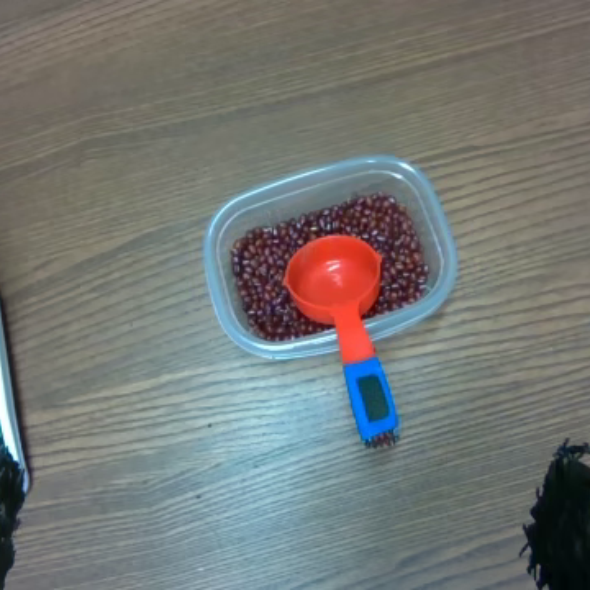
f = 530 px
Prompt: Horizontal alignment with the blue grip requires moving which way, left or right?
Response: Right

Prompt: Question for the scene: gripper goes 46 centimetres ahead in its facing direction — is the blue grip still beyond it? (yes/no)
Response: No

Prompt: fingertips—the orange scoop near [331, 279] distance?
Response: 29.4 centimetres

